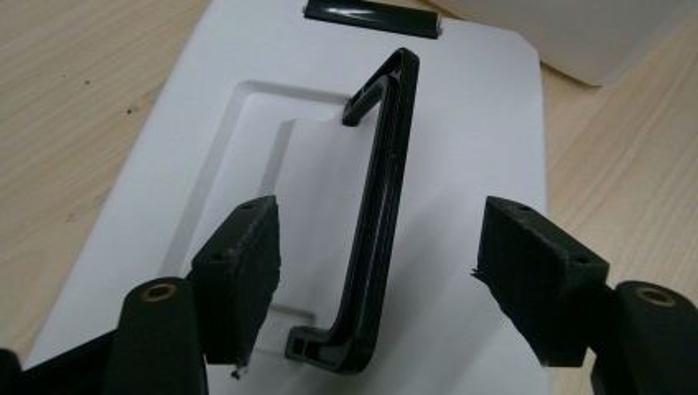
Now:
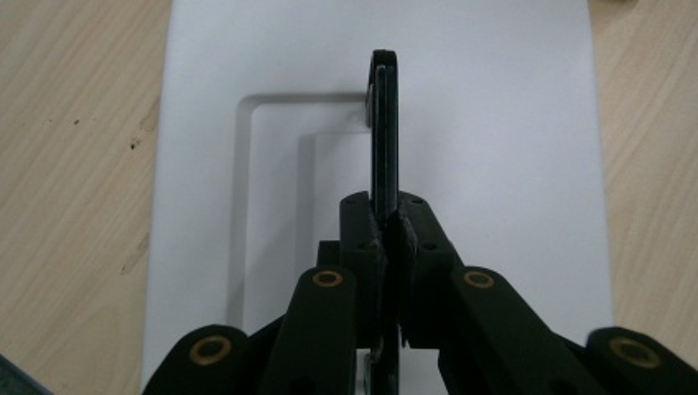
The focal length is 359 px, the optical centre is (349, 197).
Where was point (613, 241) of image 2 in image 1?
hidden
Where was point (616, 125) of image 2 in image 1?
[577, 184]
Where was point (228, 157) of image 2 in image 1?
[211, 123]
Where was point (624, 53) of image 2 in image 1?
[586, 127]
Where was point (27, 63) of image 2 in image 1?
[68, 31]
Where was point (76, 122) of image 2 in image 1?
[87, 82]
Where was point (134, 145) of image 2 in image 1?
[131, 111]
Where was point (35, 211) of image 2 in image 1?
[10, 146]
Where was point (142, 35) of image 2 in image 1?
[174, 31]
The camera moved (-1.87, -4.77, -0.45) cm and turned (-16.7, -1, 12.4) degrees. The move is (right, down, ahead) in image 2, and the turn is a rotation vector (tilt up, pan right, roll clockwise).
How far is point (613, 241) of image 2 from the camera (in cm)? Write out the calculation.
In image 1: hidden, so can't triangulate
Estimated depth ≈ 16.4 cm
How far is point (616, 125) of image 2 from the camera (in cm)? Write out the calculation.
In image 1: (577, 184)
Lens distortion: small
Corrected for the turn = (577, 184) rotated by (16.7, 1, -12.4) degrees = (583, 19)
Disparity in y = 19 - 125 = -106 px
Pixels from centre = 19 - 197 = -178 px
Depth = (focal length * move down - pixels from centre * move ahead) / disparity = (359 * (-4.77) - (-178) * (-0.45)) / (-106) = (-1712.43 - 80.1) / (-106) = -1792.53 / (-106) = 16.9 cm
